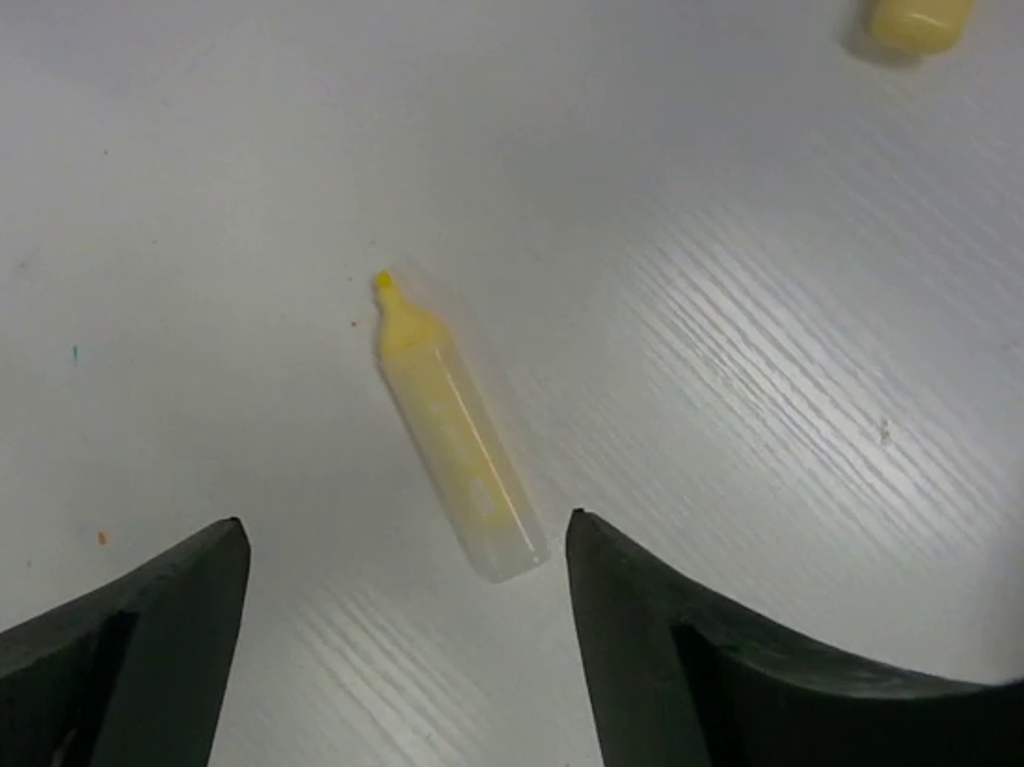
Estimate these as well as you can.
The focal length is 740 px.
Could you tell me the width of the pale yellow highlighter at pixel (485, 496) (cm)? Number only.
2.4

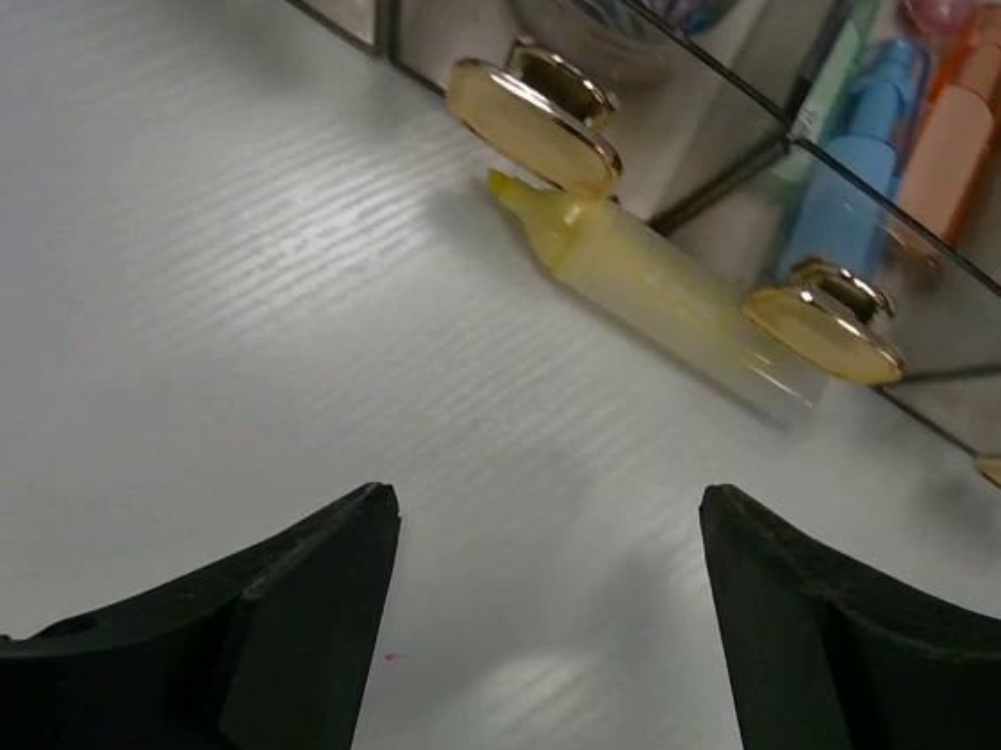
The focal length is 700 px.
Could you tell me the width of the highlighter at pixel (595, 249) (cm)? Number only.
2.1

